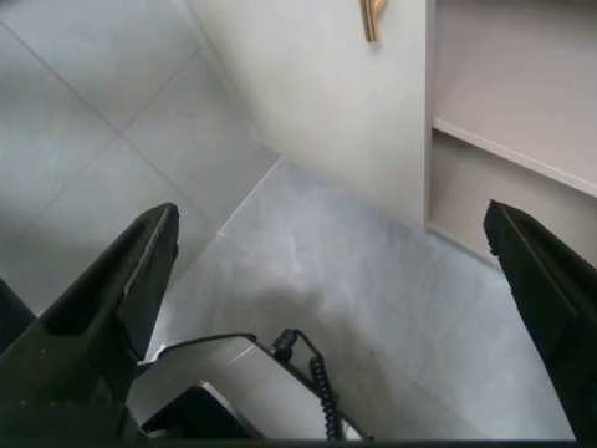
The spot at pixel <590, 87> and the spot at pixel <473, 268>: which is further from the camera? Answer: spot at pixel <473, 268>
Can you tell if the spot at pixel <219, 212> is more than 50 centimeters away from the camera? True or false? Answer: true
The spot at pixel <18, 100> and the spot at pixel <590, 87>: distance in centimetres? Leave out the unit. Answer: 71.9
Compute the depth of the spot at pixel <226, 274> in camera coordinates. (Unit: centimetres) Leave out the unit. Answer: 99.9
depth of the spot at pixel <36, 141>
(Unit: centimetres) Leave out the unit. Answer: 62.6
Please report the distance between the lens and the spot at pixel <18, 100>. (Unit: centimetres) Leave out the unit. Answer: 57.8
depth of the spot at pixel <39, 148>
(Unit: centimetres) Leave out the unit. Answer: 63.5
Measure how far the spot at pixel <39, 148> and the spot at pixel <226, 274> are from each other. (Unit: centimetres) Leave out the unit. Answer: 48.9
